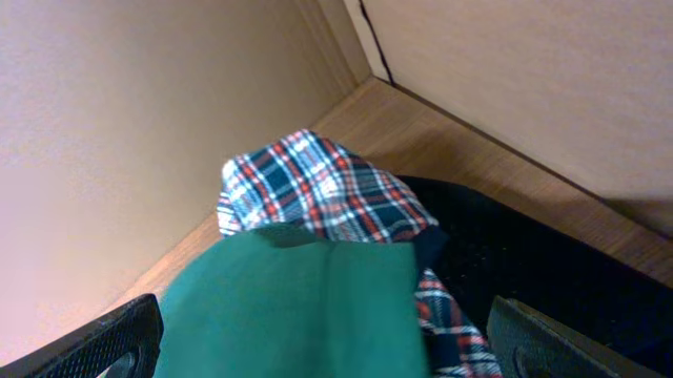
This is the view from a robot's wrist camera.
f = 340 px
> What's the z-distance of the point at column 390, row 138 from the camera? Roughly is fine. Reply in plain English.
The point at column 390, row 138 lies at roughly 17 in from the camera.
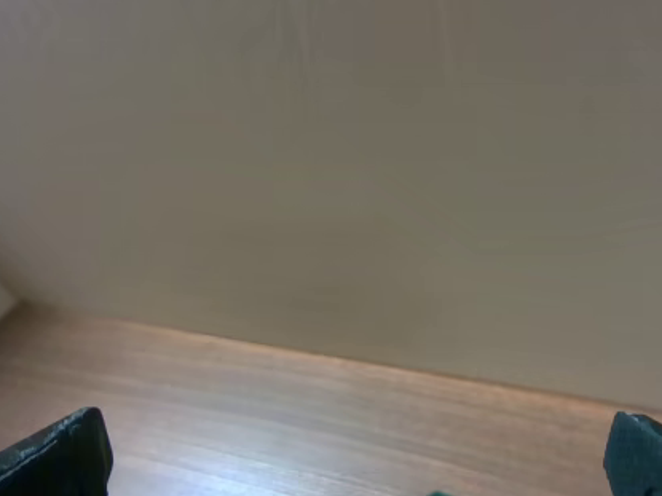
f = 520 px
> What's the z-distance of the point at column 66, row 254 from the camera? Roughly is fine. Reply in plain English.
The point at column 66, row 254 lies at roughly 29 in from the camera.
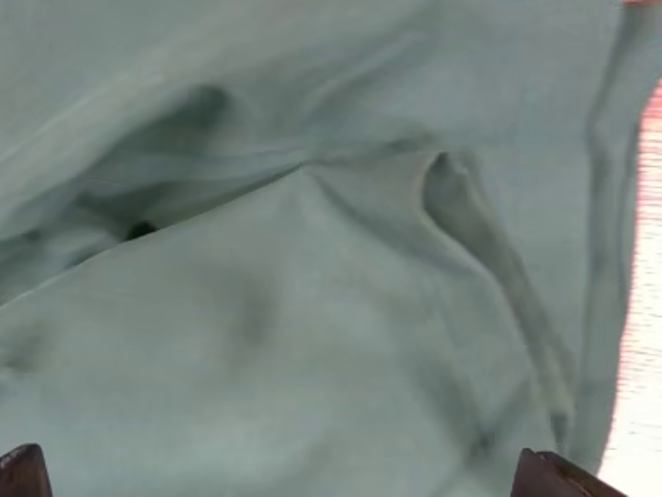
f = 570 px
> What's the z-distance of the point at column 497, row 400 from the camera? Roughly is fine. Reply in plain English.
The point at column 497, row 400 lies at roughly 8 in from the camera.
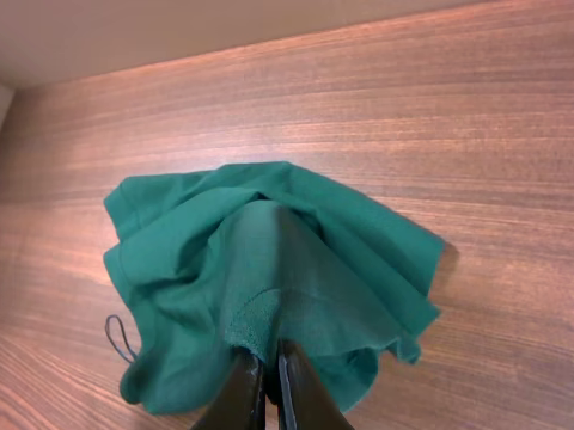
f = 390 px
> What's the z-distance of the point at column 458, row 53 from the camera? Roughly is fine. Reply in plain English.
The point at column 458, row 53 lies at roughly 17 in from the camera.
